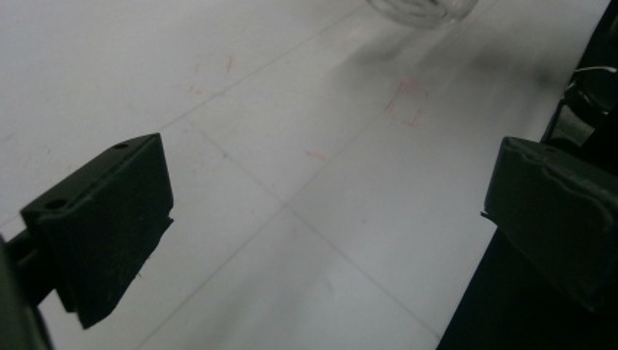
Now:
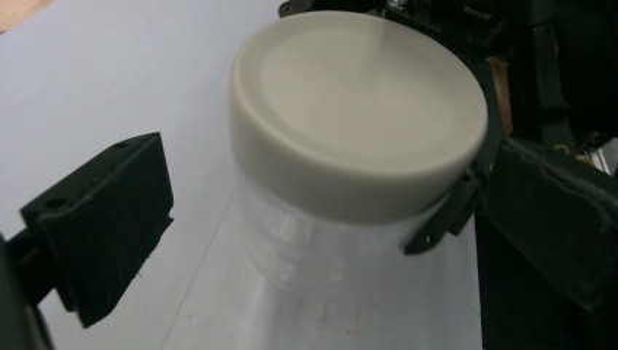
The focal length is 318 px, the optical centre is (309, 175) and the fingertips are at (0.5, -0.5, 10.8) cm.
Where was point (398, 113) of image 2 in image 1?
out of view
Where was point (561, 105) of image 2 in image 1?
out of view
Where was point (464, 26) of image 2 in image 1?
out of view
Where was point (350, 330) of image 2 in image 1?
[407, 120]
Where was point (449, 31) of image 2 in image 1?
out of view
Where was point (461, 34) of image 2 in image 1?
out of view
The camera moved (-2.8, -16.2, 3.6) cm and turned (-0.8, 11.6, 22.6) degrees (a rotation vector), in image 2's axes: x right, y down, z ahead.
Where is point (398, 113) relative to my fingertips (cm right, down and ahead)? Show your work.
Match in image 1: out of view, so can't triangulate
Depth ≈ 11.7 cm
Right of the camera = (x − centre x) × depth ÷ focal length = (398 − 309) × 11.7 ÷ 318 = 3.3 cm
Down from the camera = (y − centre y) × depth ÷ focal length = (113 − 175) × 11.7 ÷ 318 = -2.3 cm
From the fingertips = (right, down, depth) − fingertips = (3.3, -2.3, 11.7) − (0.5, -0.5, 10.8) = (2.8, -1.8, 0.9) cm
Between the fingers? maybe
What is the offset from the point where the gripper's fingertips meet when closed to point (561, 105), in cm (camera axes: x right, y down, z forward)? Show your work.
Match in image 1: out of view, so can't triangulate
Depth ≈ 11.9 cm
Right of the camera ≈ 9.6 cm
Down from the camera ≈ -2.6 cm
From the fingertips = (right, down, depth) − fingertips = (9.6, -2.6, 11.9) − (0.5, -0.5, 10.8) = (9.1, -2.1, 1.1) cm
Between the fingers? no
